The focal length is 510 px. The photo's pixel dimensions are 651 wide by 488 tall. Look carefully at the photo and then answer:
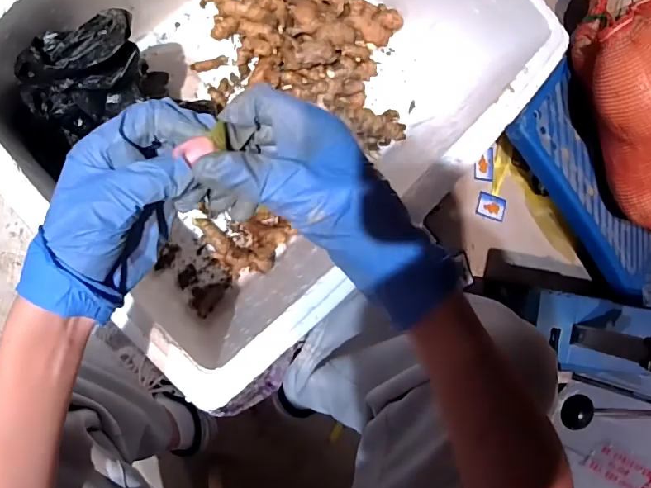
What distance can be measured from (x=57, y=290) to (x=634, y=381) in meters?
0.738

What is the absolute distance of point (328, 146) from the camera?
23.5 centimetres

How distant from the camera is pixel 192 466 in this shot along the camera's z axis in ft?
2.377

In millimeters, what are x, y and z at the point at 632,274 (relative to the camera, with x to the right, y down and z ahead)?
(515, 52, 731)

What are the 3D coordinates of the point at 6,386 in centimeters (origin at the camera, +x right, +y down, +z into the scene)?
(-16.2, 7.6, 21.7)

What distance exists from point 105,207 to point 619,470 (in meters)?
0.672

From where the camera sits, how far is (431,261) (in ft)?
0.800

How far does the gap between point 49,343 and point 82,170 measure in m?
0.090

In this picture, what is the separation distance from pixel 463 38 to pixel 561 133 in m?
0.201

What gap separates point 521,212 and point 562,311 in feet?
1.059

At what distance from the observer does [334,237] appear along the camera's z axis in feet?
0.770

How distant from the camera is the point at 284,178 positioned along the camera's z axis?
0.226 metres

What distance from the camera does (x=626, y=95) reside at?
19.96 inches

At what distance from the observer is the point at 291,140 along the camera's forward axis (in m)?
0.240

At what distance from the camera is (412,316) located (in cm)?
25.6

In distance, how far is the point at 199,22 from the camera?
686mm

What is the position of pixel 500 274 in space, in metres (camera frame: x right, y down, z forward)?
(0.300, 0.053, 0.832)

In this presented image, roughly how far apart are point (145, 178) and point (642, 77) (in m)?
0.558
